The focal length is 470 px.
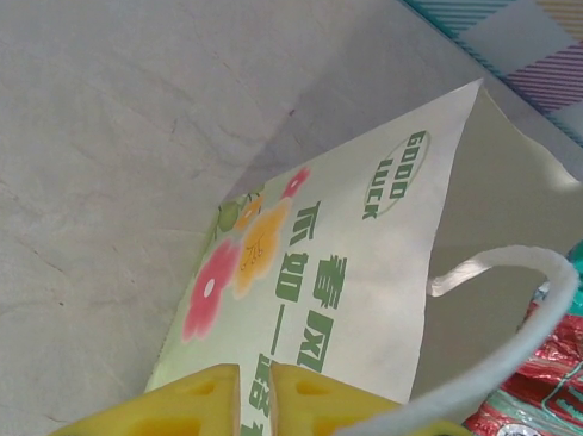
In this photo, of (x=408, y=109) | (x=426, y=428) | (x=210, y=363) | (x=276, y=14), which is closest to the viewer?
(x=426, y=428)

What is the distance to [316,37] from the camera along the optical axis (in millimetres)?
457

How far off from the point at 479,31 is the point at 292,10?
0.789 feet

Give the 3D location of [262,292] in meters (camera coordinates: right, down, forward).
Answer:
(-0.013, 0.034, 0.212)

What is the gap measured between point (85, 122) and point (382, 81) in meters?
0.30

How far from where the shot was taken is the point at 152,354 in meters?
0.35

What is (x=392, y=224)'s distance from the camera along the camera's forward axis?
0.508 feet

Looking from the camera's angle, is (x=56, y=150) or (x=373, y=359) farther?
(x=56, y=150)

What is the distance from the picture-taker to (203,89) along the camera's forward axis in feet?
1.28

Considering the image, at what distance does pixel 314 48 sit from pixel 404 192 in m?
0.34

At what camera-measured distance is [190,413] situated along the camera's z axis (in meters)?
0.07

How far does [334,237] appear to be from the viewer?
18.1 cm

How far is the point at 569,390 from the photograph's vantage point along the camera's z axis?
0.422 ft

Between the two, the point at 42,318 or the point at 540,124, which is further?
the point at 540,124

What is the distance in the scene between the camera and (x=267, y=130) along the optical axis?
41.8cm

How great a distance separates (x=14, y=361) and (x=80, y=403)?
0.05m

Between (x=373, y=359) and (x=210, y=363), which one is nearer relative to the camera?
(x=373, y=359)

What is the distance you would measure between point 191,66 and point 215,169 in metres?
0.09

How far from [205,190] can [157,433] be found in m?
0.32

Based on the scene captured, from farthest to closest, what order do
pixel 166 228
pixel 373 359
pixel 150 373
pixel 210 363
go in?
pixel 166 228 > pixel 150 373 > pixel 210 363 > pixel 373 359

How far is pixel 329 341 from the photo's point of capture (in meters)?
0.16

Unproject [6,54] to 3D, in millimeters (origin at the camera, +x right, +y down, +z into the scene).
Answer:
(-206, -119, 319)

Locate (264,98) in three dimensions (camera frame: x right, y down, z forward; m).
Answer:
(-0.025, -0.108, 0.420)
